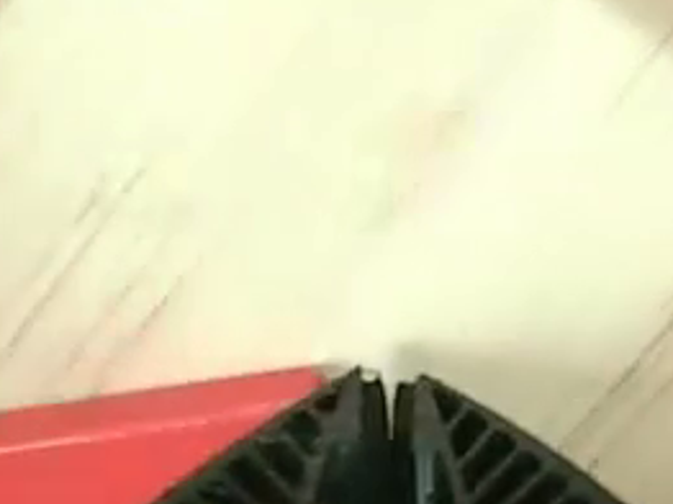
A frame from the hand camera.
What's the range from the camera to the surface at x=160, y=369? Tell me briefly. Answer: Approximately 0.125 meters.
Give the depth of the surface at x=348, y=263 relative to the camera. Tell me briefly. Answer: Looks like 0.120 meters.
How much distance separates the camera from the surface at x=52, y=158? Tell me briefly. Answer: Close to 0.120 meters.
